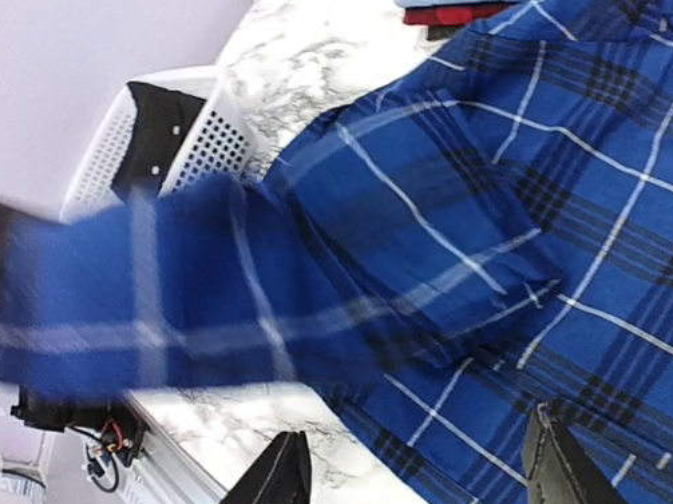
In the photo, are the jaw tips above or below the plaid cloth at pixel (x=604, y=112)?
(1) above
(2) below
2

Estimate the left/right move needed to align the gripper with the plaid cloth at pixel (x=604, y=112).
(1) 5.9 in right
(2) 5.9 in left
1

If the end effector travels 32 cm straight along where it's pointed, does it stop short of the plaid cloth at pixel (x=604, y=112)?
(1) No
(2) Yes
1

